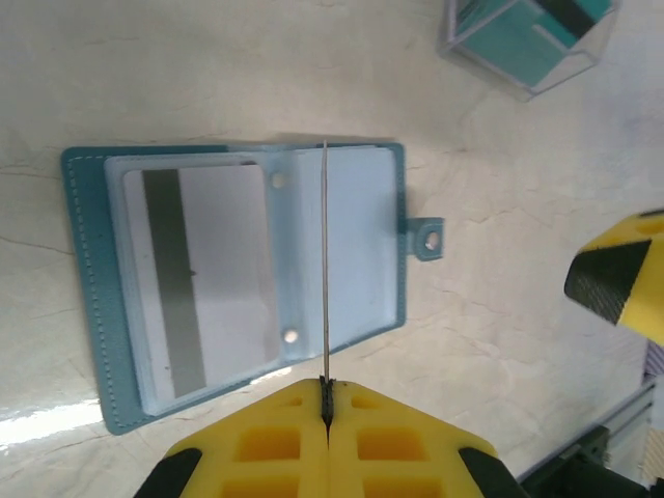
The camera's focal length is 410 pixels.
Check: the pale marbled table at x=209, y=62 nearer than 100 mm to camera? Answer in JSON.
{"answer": false}
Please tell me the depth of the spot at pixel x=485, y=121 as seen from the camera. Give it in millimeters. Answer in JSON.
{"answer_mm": 270}
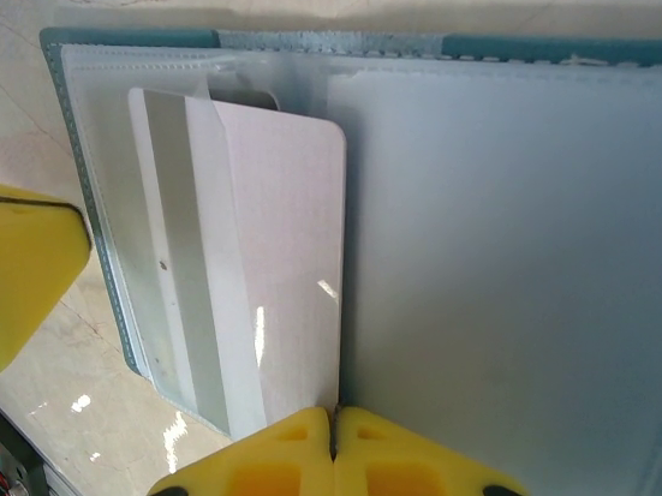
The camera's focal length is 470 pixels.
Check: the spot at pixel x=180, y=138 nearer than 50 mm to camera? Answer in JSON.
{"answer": false}
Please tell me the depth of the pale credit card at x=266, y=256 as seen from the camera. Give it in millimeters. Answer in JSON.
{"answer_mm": 88}
